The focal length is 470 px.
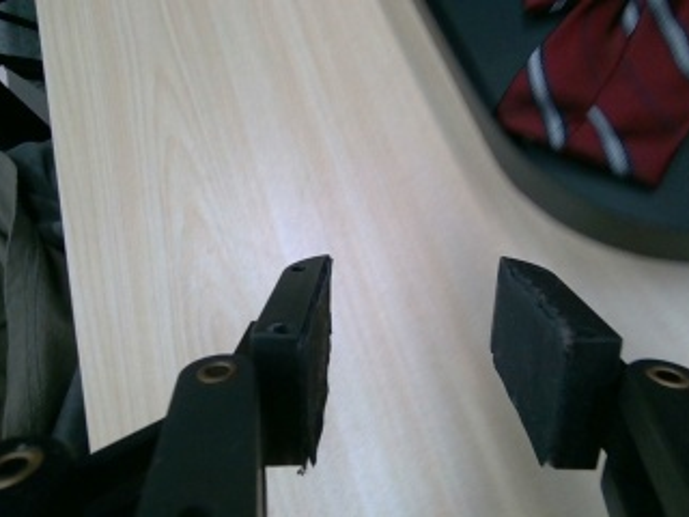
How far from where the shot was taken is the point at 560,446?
0.071 m

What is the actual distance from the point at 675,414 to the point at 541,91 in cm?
14.4

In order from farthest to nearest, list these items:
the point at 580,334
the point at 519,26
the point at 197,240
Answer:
the point at 197,240, the point at 519,26, the point at 580,334

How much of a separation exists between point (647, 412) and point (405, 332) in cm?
11.6

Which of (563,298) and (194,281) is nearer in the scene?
(563,298)

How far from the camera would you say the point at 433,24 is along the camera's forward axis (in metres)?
0.190

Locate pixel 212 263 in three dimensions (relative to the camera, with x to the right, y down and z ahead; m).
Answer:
(-0.057, 0.002, 0.207)

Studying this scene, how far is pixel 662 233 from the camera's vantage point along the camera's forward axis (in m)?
0.140

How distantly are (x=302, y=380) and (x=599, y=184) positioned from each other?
14.0cm

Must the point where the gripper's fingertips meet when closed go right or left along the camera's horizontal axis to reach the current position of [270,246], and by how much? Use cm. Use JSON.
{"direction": "left", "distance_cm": 4.6}

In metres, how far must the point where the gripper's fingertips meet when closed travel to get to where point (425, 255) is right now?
0.069

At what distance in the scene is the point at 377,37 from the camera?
21.3 cm

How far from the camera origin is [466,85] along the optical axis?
18.0 centimetres

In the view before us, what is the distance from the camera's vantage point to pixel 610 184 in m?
0.161

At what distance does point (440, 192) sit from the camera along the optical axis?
0.601 ft

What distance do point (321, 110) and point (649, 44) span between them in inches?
5.12

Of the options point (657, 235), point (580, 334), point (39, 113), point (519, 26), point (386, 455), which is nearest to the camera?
point (580, 334)

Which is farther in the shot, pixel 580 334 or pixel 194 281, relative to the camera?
pixel 194 281

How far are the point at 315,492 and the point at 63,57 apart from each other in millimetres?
276

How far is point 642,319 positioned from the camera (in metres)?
0.149

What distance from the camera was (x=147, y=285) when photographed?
21.5 cm

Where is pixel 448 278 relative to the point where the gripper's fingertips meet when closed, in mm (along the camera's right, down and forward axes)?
(25, 1, 61)

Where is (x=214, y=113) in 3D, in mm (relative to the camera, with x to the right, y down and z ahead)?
(-63, -71, 231)

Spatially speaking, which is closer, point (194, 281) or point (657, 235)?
point (657, 235)

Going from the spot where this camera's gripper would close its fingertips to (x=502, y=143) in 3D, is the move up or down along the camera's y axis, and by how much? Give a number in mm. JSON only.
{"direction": "up", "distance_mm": 49}

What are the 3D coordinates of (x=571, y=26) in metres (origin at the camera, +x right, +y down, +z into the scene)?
(0.086, -0.088, 0.172)

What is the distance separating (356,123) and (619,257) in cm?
11.7
